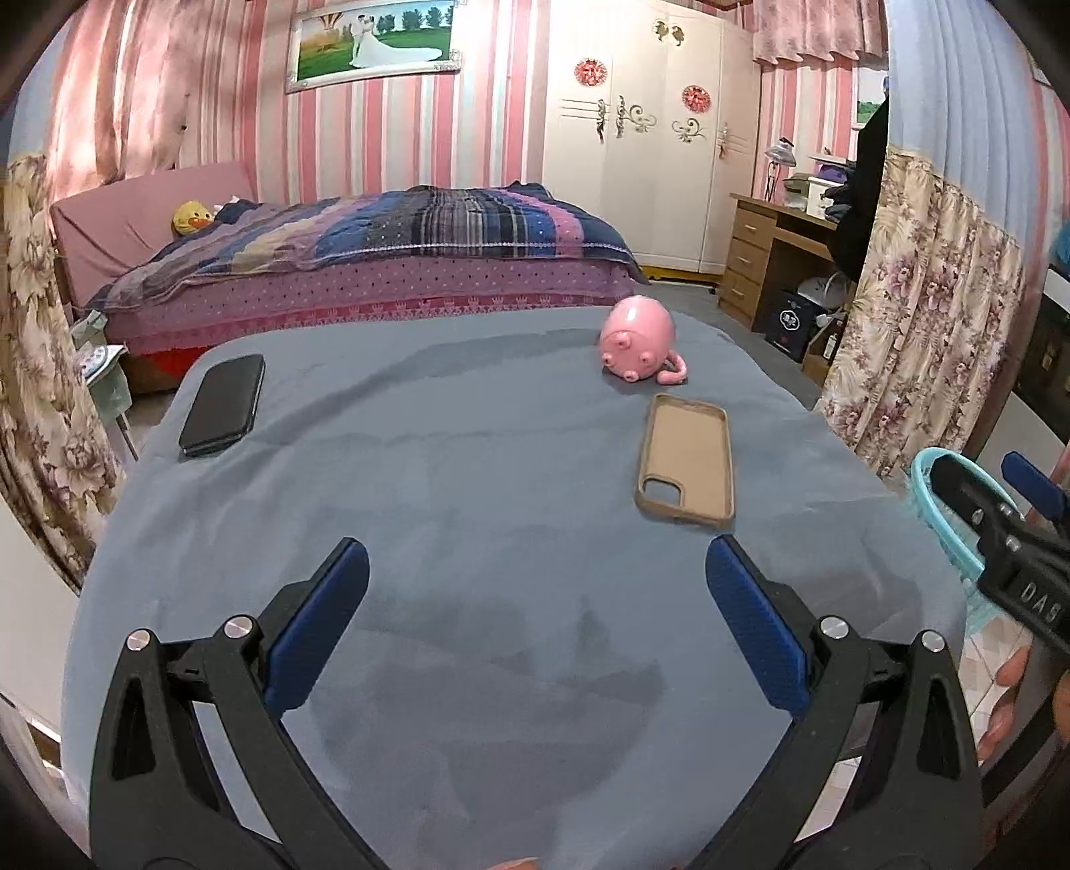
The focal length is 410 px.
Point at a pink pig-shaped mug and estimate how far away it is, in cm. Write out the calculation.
Location: (636, 340)
Endpoints: (625, 298), (647, 378)
Size in pixels = sqrt((647 - 625)**2 + (378 - 298)**2) = 83 px
Physical size ~ 8.8 cm
Depth = focal length * physical size / size in pixels = 410 * 8.8 / 83 = 43.5 cm
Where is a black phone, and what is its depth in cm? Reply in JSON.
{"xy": [225, 403], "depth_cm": 32.6}
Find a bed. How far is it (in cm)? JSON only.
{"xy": [374, 268], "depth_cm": 112.0}
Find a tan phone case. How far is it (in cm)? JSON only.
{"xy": [685, 458], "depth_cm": 32.0}
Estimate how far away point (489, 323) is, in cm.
50.7
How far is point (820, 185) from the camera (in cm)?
155.3
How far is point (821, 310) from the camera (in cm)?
164.2
